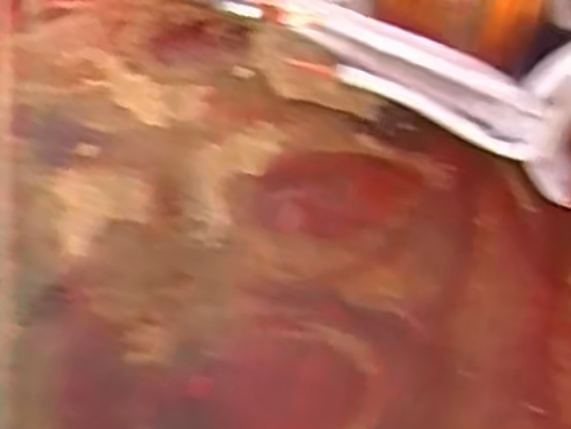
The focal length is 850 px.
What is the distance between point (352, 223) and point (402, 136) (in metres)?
0.056

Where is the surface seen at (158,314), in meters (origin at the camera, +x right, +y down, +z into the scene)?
(-0.043, 0.034, 0.300)

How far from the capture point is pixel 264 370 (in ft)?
0.939

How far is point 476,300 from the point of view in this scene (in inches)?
11.81

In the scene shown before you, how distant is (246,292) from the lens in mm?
306

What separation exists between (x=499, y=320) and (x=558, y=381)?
0.097ft

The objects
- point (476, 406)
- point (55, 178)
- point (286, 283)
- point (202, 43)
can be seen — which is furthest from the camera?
point (202, 43)

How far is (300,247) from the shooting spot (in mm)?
320

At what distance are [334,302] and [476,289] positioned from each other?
0.052 meters

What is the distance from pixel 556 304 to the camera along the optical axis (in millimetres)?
297

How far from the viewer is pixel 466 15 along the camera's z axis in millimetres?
351

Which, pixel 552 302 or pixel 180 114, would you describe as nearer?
pixel 552 302

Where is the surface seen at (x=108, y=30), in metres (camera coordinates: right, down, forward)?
(-0.084, -0.088, 0.420)

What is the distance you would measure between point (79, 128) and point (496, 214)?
0.177 m

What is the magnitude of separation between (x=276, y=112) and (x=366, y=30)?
63 mm

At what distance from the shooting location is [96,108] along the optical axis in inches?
14.81

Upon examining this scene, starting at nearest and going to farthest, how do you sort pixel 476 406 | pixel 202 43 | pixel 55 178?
1. pixel 476 406
2. pixel 55 178
3. pixel 202 43

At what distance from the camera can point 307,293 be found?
306 millimetres

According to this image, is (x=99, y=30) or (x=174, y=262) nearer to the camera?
(x=174, y=262)

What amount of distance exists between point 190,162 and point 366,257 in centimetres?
8.7

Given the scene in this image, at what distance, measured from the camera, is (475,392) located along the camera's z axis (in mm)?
275

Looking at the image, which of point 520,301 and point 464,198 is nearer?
point 520,301

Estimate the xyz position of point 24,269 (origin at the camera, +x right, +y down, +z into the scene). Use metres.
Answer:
(-0.092, 0.019, 0.318)
